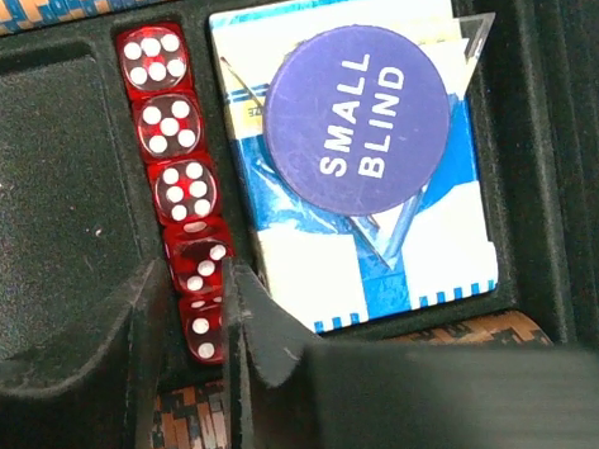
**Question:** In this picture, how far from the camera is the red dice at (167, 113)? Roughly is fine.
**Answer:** Roughly 6 inches.

